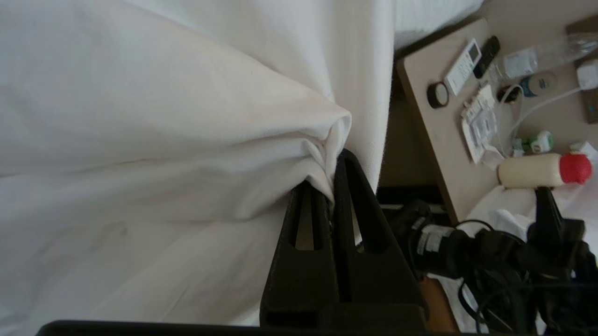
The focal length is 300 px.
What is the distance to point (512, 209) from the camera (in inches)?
27.71

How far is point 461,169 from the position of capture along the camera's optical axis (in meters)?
0.679

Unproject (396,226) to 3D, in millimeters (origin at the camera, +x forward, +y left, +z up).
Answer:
(522, -166, -95)

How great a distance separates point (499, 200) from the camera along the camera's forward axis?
28.60 inches

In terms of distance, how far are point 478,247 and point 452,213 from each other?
231 mm

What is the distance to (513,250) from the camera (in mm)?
406

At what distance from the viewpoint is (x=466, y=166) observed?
0.693 meters

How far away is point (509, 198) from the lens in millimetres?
739

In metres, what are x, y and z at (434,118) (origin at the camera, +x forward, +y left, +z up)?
(0.606, -0.268, 0.105)

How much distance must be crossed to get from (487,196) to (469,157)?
0.127m

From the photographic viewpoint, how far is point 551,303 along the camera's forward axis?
1.233ft

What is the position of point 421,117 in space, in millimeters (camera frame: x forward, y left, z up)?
(581, -233, 102)

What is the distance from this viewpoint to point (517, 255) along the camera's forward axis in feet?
1.297

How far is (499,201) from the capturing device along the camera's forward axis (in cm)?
72.6
